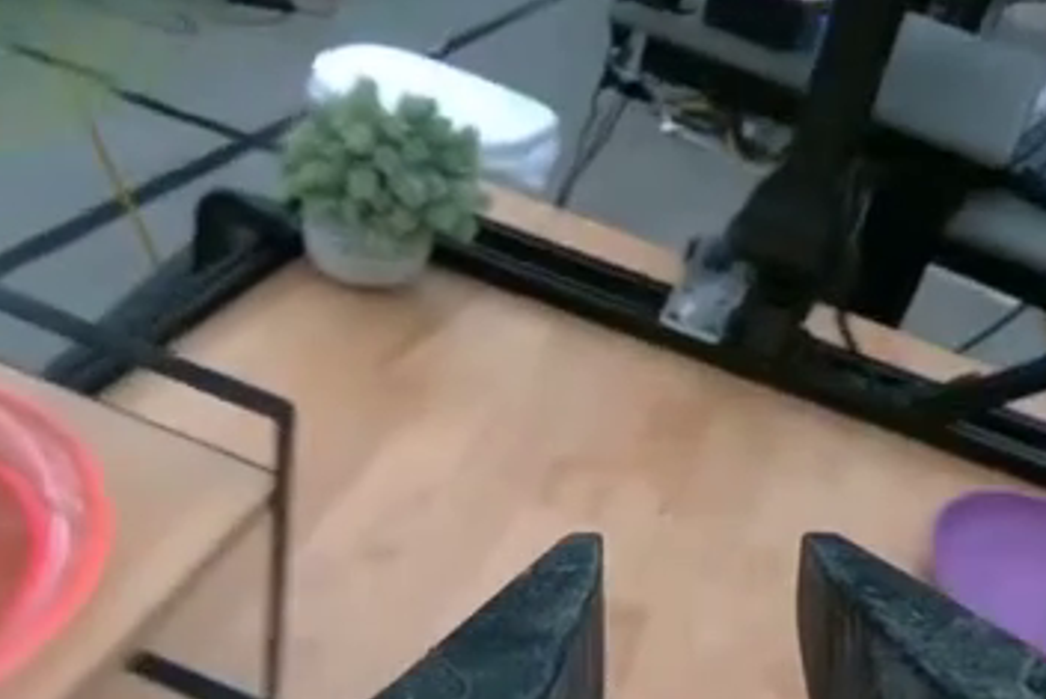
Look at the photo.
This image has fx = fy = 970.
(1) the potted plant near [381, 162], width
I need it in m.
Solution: about 0.138 meters
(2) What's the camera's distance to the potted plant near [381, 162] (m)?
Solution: about 0.660 meters
